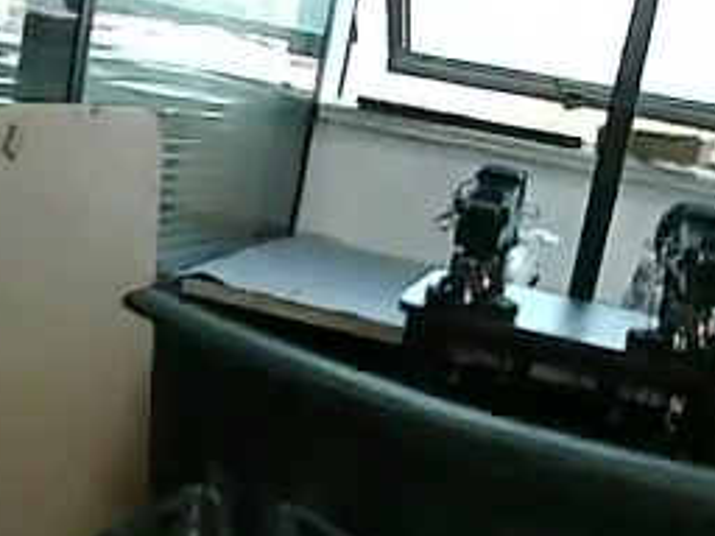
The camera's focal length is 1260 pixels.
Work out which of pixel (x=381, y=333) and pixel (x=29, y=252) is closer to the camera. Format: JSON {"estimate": "pixel (x=29, y=252)"}
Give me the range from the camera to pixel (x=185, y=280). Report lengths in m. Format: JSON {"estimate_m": 1.62}
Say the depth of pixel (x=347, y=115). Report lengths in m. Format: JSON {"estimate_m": 2.02}
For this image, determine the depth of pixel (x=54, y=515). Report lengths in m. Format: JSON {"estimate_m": 1.33}
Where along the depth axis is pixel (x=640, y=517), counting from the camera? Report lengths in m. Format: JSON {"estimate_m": 0.62}
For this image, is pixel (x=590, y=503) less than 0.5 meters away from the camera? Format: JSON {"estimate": false}
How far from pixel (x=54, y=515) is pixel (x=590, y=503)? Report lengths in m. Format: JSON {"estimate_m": 0.84}
